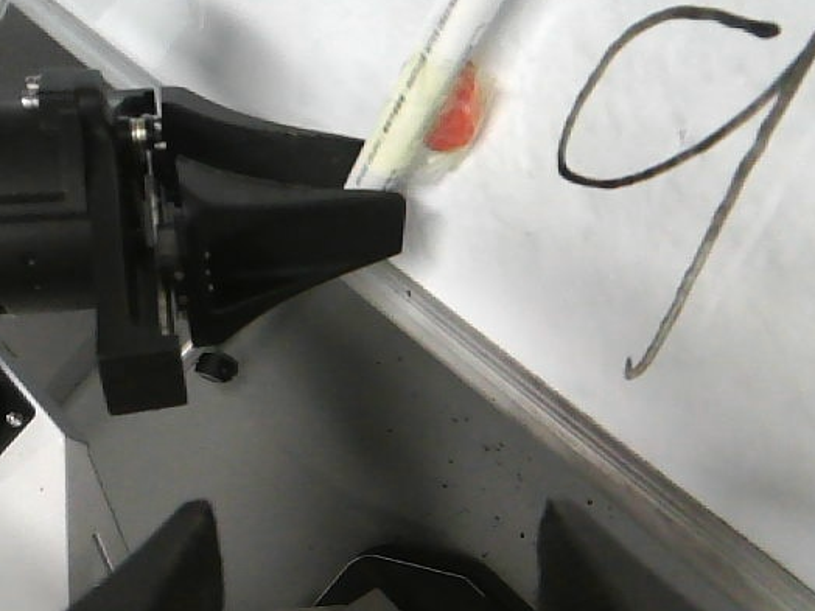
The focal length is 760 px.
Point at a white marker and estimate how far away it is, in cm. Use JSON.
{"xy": [464, 14], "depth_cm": 21.6}
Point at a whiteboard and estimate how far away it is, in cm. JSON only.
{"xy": [748, 409], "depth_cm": 20.7}
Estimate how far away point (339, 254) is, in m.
0.234
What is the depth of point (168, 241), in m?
0.207
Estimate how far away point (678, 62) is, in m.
0.188
